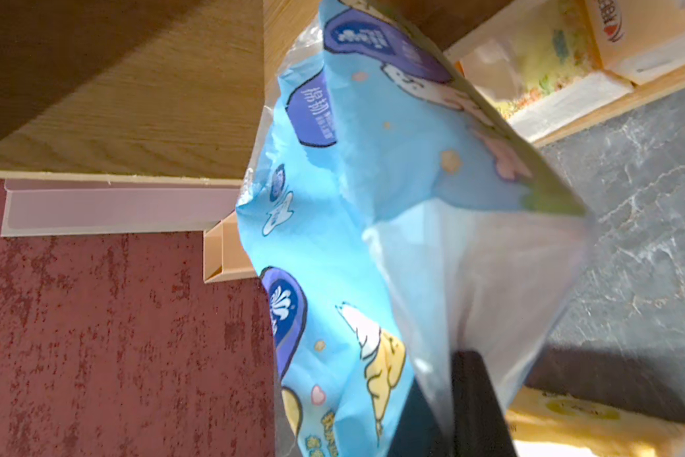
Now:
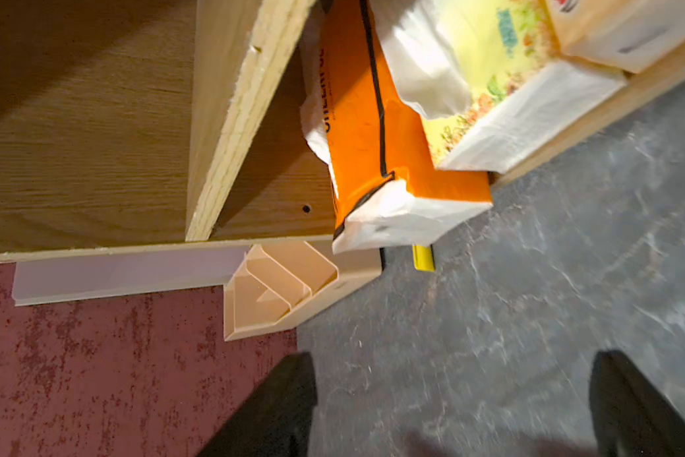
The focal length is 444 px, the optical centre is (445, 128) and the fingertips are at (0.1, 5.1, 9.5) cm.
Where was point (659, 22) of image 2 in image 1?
[670, 56]
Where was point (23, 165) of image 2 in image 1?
[140, 103]
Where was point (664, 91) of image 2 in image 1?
[654, 99]
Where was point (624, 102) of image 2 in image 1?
[626, 104]
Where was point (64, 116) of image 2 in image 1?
[168, 64]
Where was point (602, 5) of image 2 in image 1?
[639, 42]
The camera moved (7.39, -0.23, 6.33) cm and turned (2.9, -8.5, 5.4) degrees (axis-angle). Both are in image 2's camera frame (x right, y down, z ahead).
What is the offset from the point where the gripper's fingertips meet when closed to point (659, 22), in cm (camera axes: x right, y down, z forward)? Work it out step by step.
In image 1: (670, 56)
Lens distortion: small
Corrected for the turn = (670, 56) rotated by (-2.9, 8.5, -5.4) degrees = (750, 48)
Shift in x = 750 − 659 = 91 px
Pixels from centre = 750 − 445 = 305 px
Depth = (focal length × move right − pixels from centre × move ahead) / shift = (444 × 7.39 − 305 × 6.33) / 91 = (3281.16 − 1930.65) / 91 = 1350.51 / 91 = 14.8 cm
Right of the camera ≈ 7.1 cm
Down from the camera ≈ -3.3 cm
Offset = (right, down, depth) − fingertips = (7.1, -3.3, 14.8) − (0.1, 5.1, 9.5) = (7.0, -8.4, 5.3) cm
Would closing now pinch that exact spot? no
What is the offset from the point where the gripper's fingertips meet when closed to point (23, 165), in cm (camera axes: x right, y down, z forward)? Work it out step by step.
In image 1: (140, 103)
Lens distortion: small
Corrected for the turn = (140, 103) rotated by (-2.9, 8.5, -5.4) degrees = (229, 150)
Shift in x = 229 − 23 = 206 px
Pixels from centre = 229 − 445 = -216 px
Depth = (focal length × move right − pixels from centre × move ahead) / shift = (444 × 7.39 − (-216) × 6.33) / 206 = (3281.16 − (-1367.28)) / 206 = 4648.44 / 206 = 22.6 cm
Right of the camera = (x − centre x) × depth / focal length = (23 − 445) × 22.6 / 444 = -21.5 cm
Down from the camera = (y − centre y) × depth / focal length = (165 − 128) × 22.6 / 444 = 1.9 cm
Offset = (right, down, depth) − fingertips = (-21.5, 1.9, 22.6) − (0.1, 5.1, 9.5) = (-21.6, -3.2, 13.1) cm
Would closing now pinch that exact spot? no
